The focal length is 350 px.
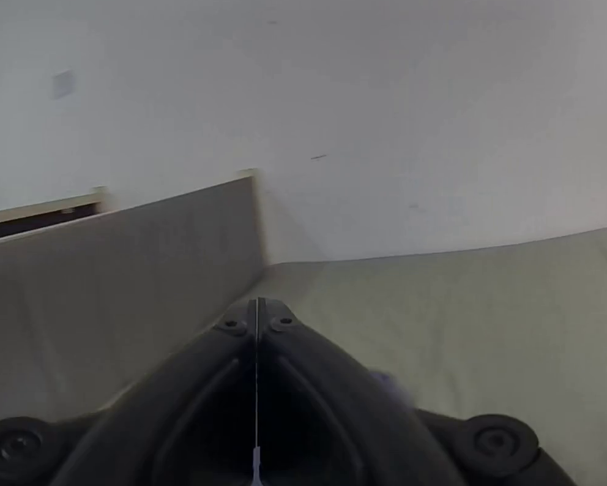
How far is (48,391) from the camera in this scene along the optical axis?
447 mm

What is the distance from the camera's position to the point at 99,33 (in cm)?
133.9

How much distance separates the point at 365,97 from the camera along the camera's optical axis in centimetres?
113.8

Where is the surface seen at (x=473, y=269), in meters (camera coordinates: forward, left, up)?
(1.016, -0.523, -0.101)

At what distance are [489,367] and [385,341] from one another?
0.773ft

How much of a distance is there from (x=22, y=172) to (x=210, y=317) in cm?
193.0

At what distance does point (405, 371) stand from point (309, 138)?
0.886 metres

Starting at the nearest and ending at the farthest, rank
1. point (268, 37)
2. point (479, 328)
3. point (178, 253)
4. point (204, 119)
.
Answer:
1. point (479, 328)
2. point (178, 253)
3. point (268, 37)
4. point (204, 119)

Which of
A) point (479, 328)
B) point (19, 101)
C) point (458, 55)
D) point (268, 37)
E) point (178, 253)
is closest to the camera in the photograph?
point (479, 328)

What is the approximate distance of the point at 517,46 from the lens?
3.075ft

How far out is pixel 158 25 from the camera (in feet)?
4.086

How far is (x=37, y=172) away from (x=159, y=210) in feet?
5.501

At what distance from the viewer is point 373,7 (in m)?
1.025

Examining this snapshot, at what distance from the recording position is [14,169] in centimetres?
182.5

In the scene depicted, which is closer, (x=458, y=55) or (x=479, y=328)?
(x=479, y=328)

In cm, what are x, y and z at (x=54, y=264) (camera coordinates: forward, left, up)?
(48.2, 40.5, -5.8)

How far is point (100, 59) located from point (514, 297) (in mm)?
1978

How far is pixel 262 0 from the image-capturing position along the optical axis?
1.110 m

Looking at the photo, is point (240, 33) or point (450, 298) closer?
point (450, 298)

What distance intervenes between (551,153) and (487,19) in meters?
0.517

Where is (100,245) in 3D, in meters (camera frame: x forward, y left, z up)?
(0.588, 0.381, -0.021)

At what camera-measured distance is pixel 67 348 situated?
0.495m

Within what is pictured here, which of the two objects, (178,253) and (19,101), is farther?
(19,101)
